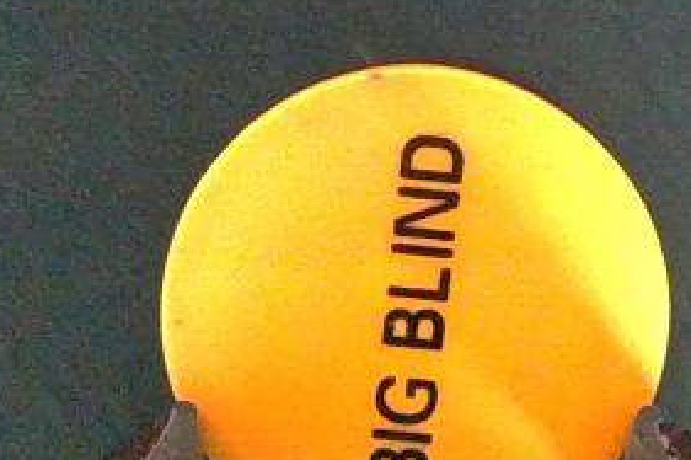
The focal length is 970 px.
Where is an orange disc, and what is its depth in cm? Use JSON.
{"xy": [414, 301], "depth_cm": 9.0}
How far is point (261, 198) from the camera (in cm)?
9.0
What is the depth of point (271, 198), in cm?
9.0
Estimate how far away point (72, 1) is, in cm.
9.2
